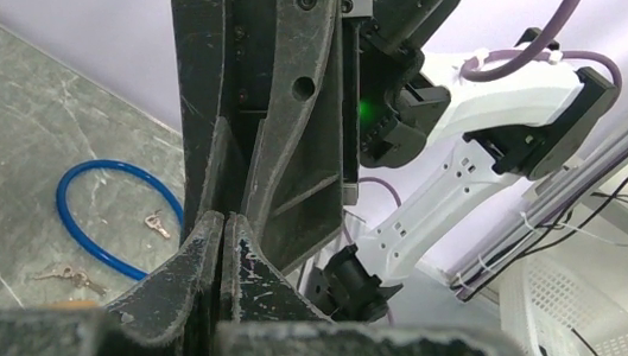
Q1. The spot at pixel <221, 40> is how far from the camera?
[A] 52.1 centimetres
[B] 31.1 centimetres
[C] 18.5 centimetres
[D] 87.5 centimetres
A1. C

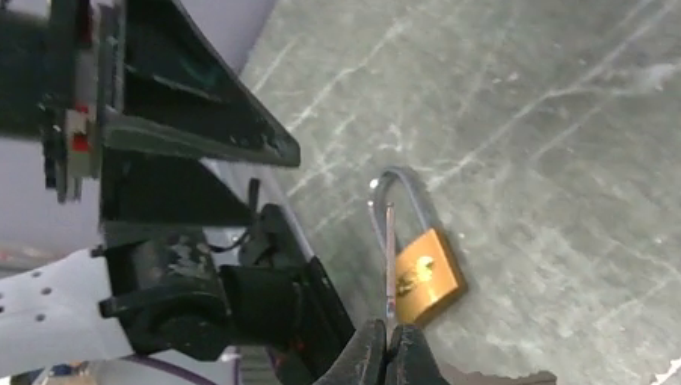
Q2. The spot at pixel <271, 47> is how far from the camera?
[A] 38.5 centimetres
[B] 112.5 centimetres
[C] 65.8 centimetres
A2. C

